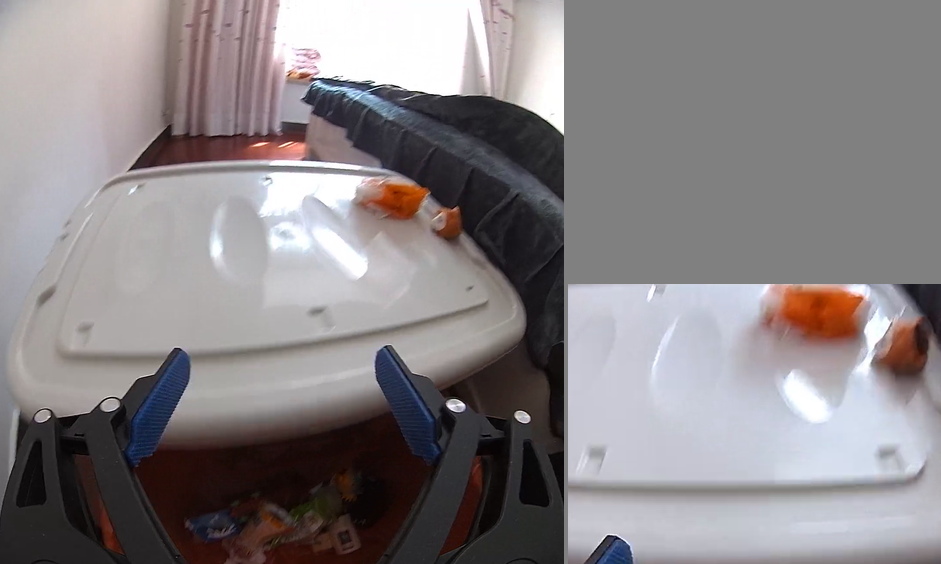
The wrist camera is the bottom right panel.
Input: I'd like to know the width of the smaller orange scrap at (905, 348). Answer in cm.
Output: 4.5 centimeters
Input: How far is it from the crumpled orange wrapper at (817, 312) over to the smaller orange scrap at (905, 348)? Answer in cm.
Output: 10.3 centimeters
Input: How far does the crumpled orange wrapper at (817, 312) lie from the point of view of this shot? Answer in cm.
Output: 40.9 centimeters
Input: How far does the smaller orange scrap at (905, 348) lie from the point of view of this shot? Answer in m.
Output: 0.363 meters
